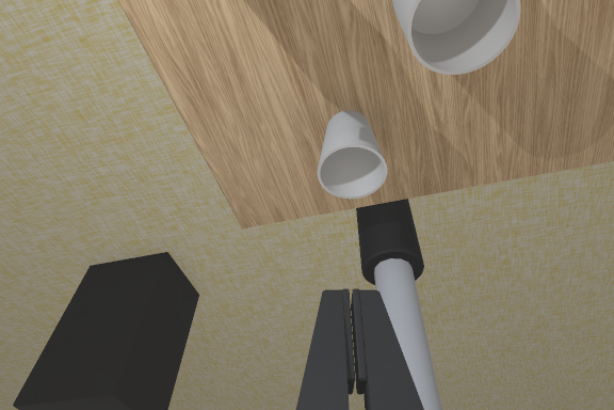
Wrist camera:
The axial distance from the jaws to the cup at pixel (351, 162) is 28.0 cm.
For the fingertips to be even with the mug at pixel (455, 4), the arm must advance 31.4 cm.
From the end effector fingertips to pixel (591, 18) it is 40.6 cm.
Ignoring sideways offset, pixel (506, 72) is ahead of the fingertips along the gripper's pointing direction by 31.4 cm.
